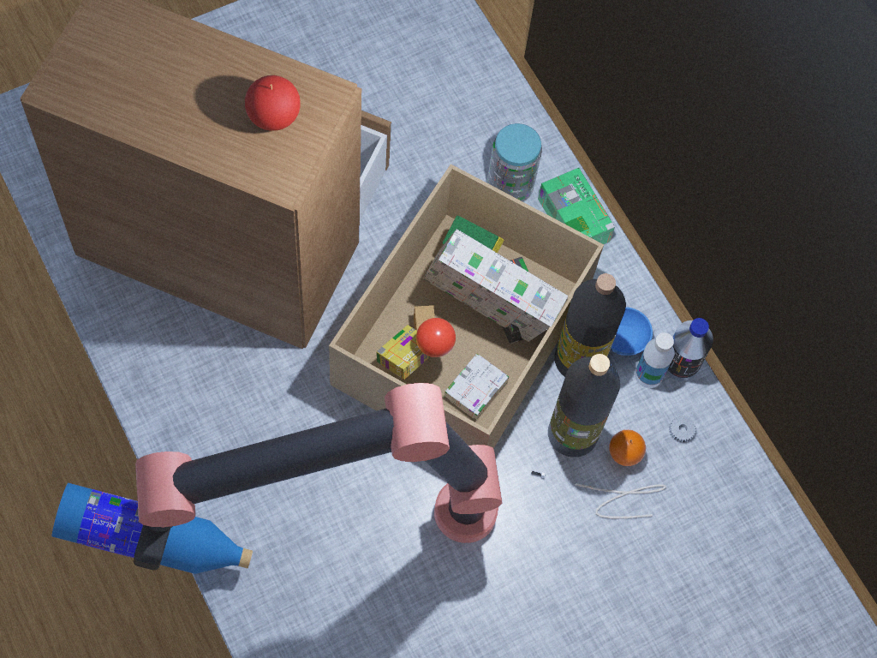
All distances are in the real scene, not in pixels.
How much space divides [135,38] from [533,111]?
2.827 feet

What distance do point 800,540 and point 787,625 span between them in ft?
0.49

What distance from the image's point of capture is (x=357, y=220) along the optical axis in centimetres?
269.4

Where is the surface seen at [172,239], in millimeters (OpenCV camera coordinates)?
(-431, -145, 2507)

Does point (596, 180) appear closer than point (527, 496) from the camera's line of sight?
No

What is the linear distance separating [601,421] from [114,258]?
889mm

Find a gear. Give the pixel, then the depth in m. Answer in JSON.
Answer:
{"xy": [685, 424], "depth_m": 2.664}

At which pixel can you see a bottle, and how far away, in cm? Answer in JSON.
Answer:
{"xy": [655, 361], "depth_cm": 260.2}

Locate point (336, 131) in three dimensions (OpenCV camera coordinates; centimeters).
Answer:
(-15.2, -29.3, 229.5)

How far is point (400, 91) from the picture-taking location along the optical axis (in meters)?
2.92

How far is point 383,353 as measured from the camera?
260.8 cm

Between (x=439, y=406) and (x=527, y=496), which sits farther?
(x=527, y=496)

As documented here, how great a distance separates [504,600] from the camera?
2533mm

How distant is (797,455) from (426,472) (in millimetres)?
1050

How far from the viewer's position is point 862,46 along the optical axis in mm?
2438

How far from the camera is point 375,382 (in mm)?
2544

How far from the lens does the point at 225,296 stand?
8.627 feet

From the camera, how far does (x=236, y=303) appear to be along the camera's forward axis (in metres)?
2.64
